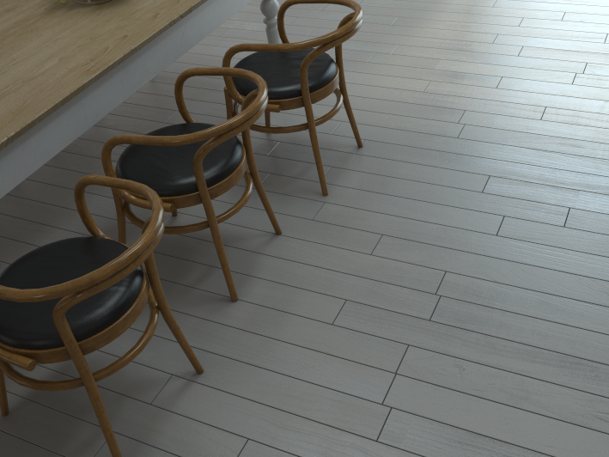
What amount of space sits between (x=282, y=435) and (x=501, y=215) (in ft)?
4.31

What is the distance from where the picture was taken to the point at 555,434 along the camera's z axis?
224cm

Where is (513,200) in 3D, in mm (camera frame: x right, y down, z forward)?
(853, -115, 3126)

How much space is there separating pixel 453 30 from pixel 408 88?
765mm

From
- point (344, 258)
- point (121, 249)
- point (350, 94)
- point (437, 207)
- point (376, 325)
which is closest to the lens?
point (121, 249)

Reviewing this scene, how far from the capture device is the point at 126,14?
304 cm

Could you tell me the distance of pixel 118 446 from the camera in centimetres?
235

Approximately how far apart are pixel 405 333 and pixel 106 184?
111cm

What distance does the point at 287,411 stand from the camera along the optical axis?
2.39 meters

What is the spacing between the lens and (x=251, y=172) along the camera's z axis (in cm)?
289

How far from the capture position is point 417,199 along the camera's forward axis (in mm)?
3193

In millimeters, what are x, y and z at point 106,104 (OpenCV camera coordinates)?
(-722, -453, 2750)

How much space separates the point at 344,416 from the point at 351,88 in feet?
7.01

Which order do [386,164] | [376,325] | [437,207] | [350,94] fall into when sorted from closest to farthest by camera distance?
1. [376,325]
2. [437,207]
3. [386,164]
4. [350,94]

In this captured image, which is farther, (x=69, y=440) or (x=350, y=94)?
(x=350, y=94)

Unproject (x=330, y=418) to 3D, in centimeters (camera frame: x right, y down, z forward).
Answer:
(8, 58, 235)

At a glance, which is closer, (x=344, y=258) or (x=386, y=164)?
(x=344, y=258)

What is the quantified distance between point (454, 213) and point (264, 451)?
130 cm

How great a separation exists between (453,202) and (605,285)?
710 mm

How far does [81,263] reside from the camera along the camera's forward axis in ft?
7.48

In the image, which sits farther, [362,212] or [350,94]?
[350,94]

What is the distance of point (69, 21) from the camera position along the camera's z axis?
304 cm

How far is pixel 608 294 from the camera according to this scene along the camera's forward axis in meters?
2.66
